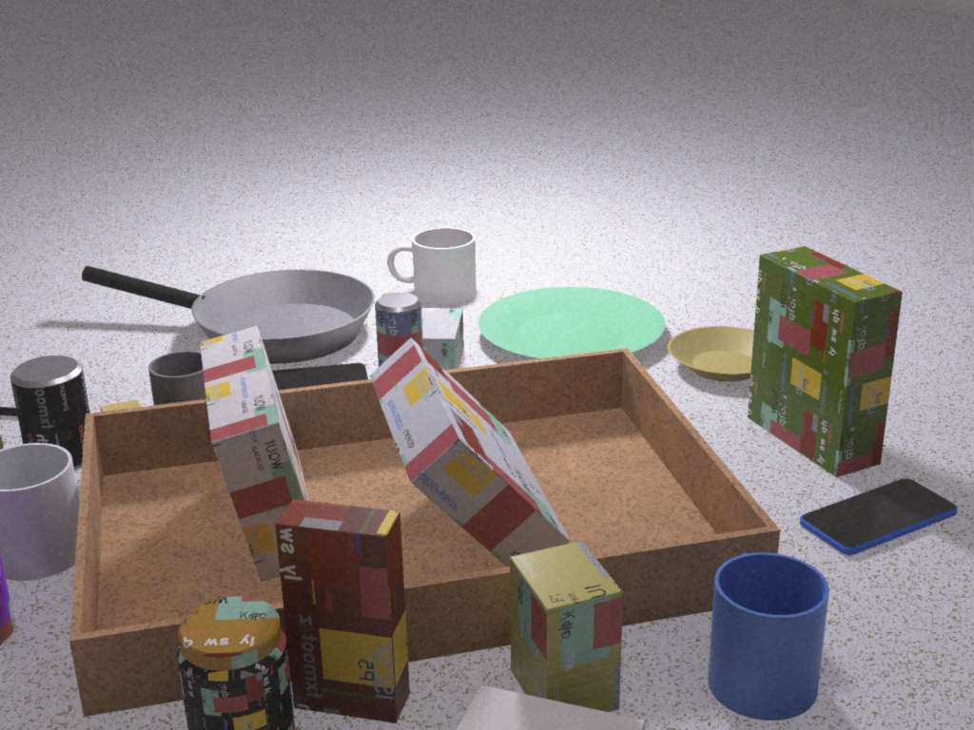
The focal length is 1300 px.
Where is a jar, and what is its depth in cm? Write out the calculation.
Position in the image: (235, 667)
Endpoints: (179, 671), (287, 660)
Apparent size = sqrt((287 - 179)^2 + (671 - 660)^2) = 109 px
Physical size: about 7.7 cm
Depth = focal length * physical size / apparent size = 1300 * 7.7 / 109 = 91.8 cm
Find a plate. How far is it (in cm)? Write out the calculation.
Position in the image: (570, 321)
Endpoints: (478, 327), (661, 315)
Apparent size = sqrt((661 - 478)^2 + (327 - 315)^2) = 183 px
Physical size: about 24.2 cm
Depth = focal length * physical size / apparent size = 1300 * 24.2 / 183 = 171.9 cm
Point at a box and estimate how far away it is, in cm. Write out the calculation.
Position in the image: (566, 627)
Endpoints: (566, 545), (566, 702)
Apparent size = 702 - 545 = 157 px
Physical size: about 12.3 cm
Depth = focal length * physical size / apparent size = 1300 * 12.3 / 157 = 101.8 cm
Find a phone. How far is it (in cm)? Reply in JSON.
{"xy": [877, 516], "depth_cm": 128.1}
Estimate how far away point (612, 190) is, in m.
2.269
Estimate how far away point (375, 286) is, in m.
1.880
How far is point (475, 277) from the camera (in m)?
1.832
